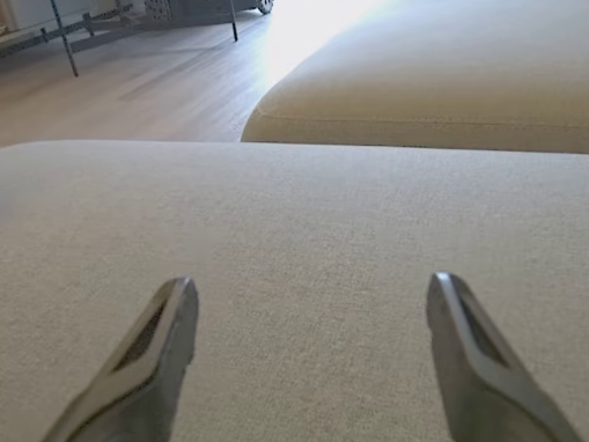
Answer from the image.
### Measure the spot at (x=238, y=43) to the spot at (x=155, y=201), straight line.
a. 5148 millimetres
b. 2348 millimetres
b.

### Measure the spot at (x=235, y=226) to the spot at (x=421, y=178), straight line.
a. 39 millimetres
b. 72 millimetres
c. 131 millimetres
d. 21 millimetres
c.

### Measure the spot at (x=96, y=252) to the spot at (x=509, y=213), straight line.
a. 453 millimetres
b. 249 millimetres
b.

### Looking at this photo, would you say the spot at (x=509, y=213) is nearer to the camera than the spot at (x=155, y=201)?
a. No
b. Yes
b.

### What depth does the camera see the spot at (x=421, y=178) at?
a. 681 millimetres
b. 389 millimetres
b.

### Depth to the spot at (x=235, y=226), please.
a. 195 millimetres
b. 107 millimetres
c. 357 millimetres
c.

